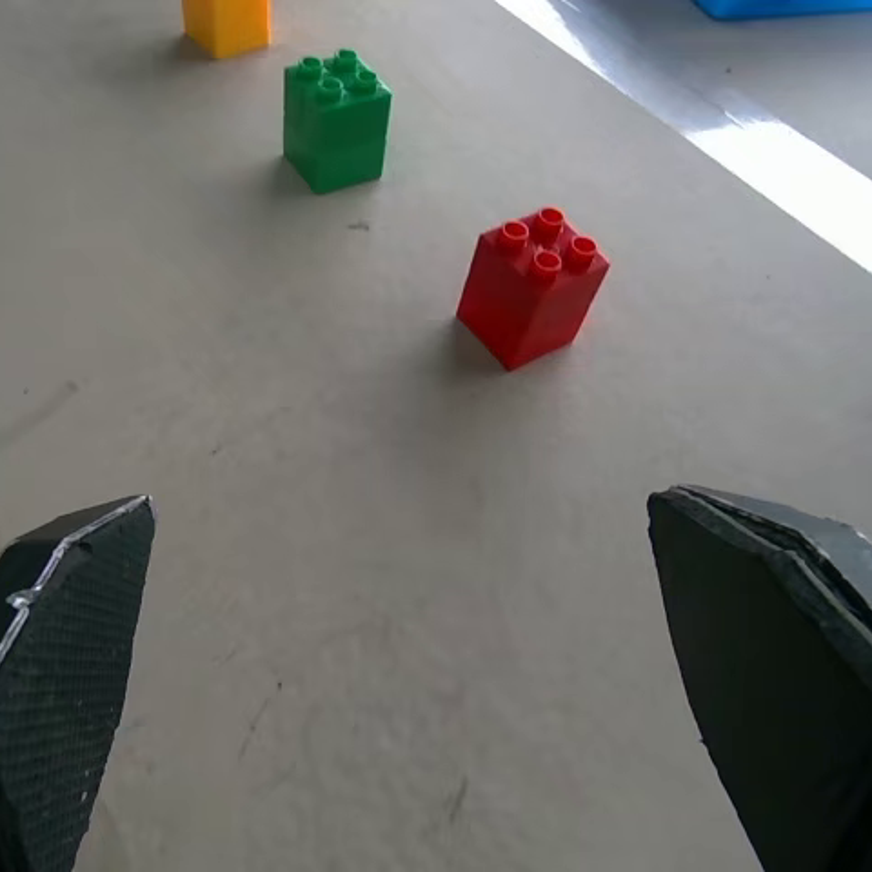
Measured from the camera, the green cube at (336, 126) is 26.8 cm away.
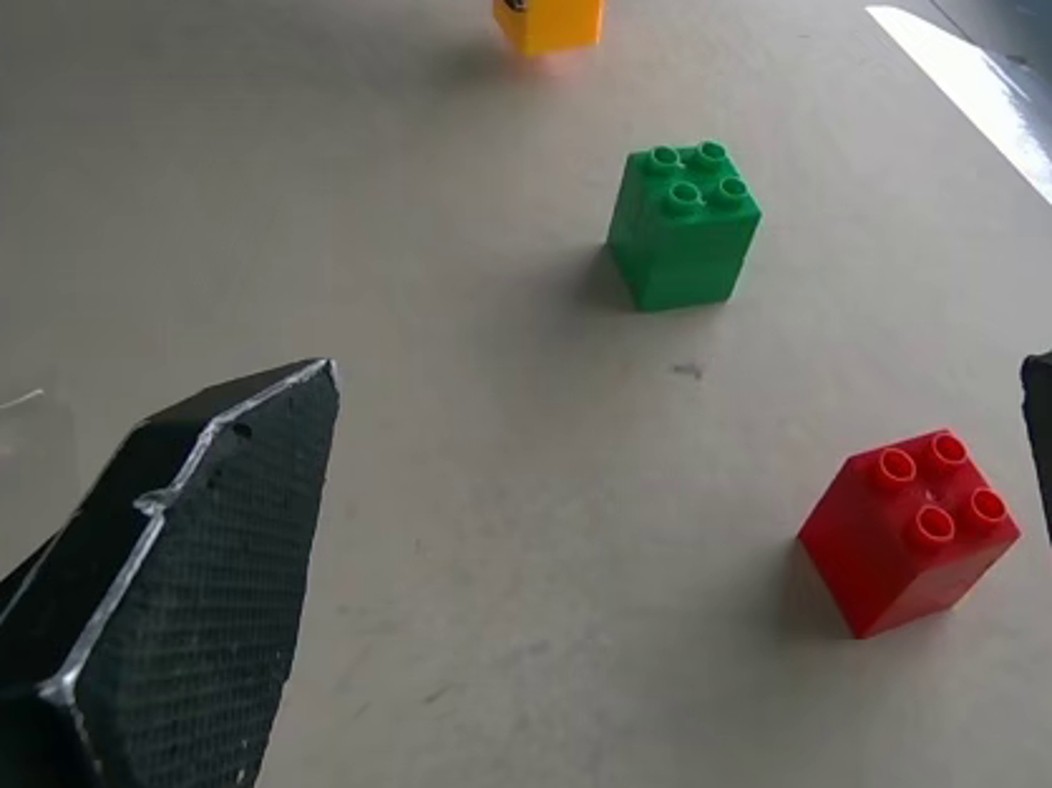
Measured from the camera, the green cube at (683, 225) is 27.7 cm away.
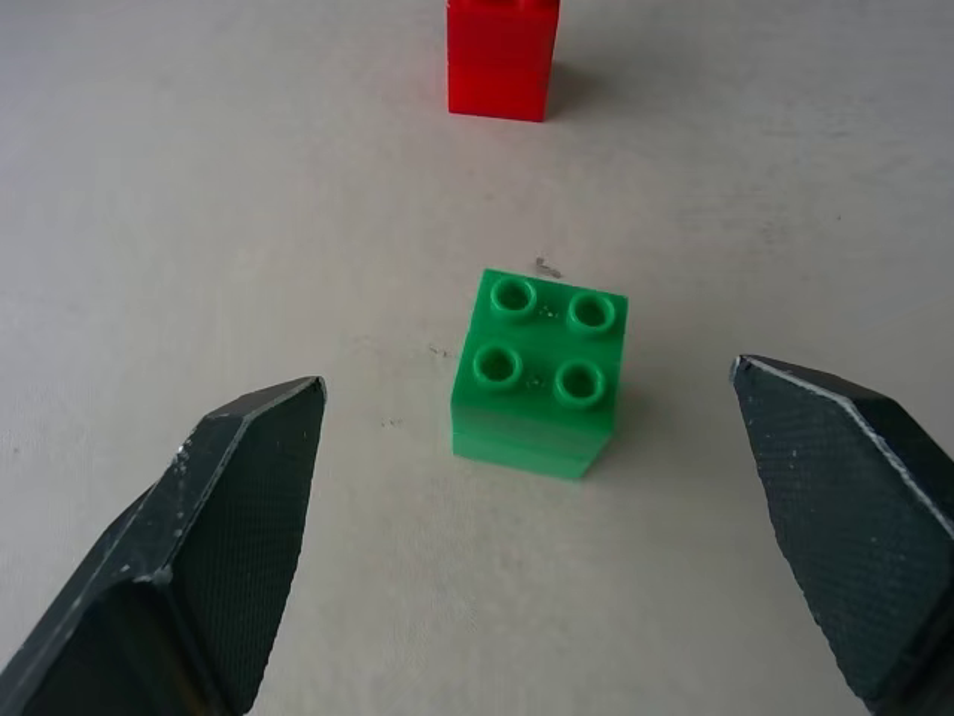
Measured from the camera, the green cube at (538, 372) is 11.2 cm away.
